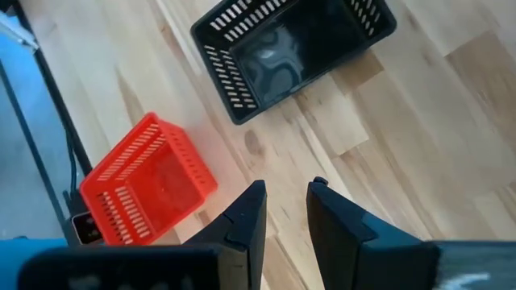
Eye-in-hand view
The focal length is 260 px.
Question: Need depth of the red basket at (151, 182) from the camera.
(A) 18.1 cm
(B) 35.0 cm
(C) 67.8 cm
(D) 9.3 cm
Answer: B

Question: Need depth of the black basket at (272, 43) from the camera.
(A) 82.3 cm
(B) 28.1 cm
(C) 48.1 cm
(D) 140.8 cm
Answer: B

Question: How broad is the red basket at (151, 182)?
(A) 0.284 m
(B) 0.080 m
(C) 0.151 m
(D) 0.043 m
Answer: C

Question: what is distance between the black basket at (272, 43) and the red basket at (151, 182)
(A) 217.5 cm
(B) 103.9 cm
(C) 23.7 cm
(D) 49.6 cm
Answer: C

